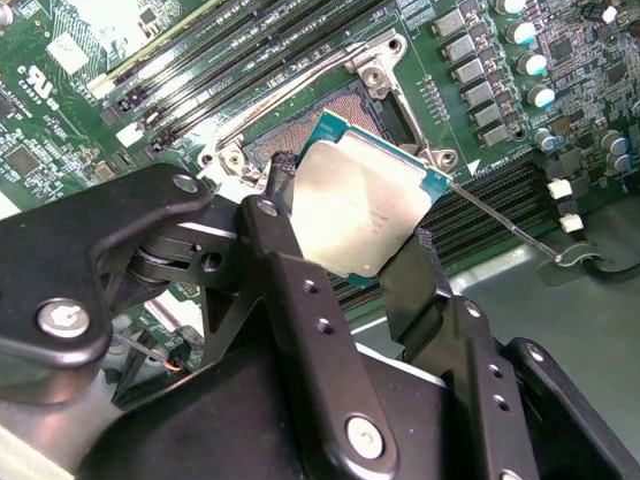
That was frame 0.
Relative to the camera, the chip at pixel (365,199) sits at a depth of 0.145 meters.
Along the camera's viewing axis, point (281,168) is 0.138 meters out.
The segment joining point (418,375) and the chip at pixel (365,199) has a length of 0.066 meters.
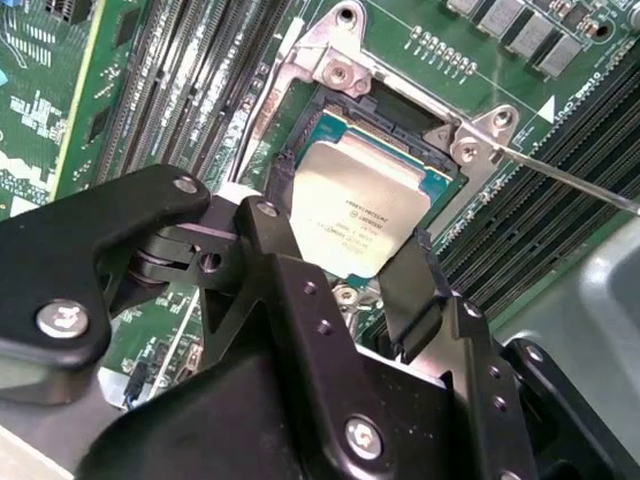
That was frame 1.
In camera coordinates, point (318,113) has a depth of 0.136 meters.
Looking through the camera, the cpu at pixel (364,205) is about 0.147 meters away.
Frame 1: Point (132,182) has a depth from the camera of 0.098 meters.
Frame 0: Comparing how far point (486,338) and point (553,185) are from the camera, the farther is point (553,185).
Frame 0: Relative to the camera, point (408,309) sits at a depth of 0.139 meters.
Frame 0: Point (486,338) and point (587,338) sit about 0.101 meters from each other.
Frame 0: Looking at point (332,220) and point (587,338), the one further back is point (587,338).
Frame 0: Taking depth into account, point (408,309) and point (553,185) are 0.104 meters apart.
